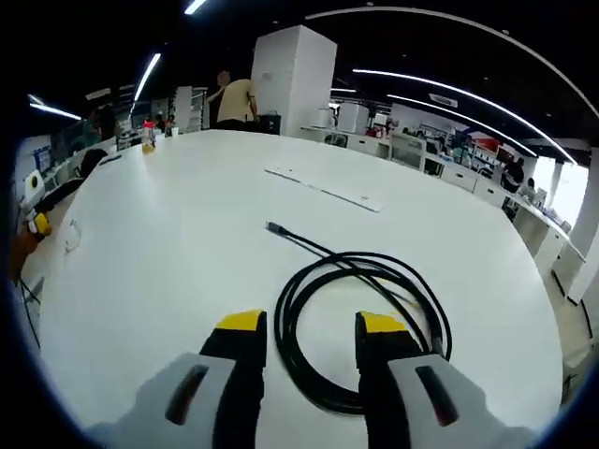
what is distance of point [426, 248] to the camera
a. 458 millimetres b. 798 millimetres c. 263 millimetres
c. 263 millimetres
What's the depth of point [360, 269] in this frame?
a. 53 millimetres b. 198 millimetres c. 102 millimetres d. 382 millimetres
b. 198 millimetres
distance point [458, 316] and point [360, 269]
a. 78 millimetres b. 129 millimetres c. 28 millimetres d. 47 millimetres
b. 129 millimetres
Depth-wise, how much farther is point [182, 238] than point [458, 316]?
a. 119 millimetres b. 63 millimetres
b. 63 millimetres
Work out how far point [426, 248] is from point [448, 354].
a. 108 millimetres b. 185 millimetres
b. 185 millimetres
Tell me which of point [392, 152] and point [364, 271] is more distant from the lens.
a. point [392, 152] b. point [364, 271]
a. point [392, 152]
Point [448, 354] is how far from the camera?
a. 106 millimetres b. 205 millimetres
a. 106 millimetres
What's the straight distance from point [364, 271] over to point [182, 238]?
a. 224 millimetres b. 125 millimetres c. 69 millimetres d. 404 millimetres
a. 224 millimetres
